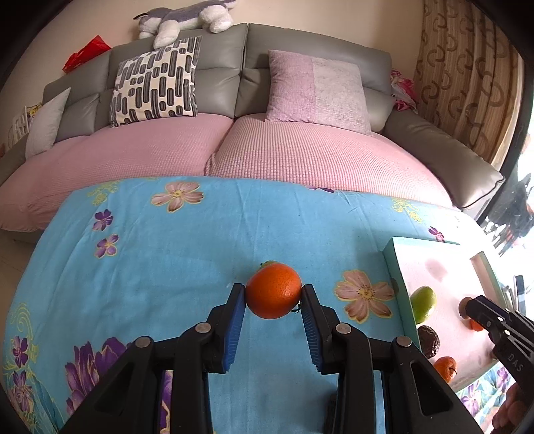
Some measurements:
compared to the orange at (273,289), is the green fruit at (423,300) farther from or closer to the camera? farther
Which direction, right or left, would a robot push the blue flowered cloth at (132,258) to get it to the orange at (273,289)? right
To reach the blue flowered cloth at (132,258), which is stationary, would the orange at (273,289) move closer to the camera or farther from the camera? farther
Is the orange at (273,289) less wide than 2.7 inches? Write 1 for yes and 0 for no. 1
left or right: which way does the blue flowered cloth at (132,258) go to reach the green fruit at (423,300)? right
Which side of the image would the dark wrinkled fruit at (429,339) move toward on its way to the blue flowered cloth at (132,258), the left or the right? left
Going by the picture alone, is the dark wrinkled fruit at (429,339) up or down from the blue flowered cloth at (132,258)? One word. down
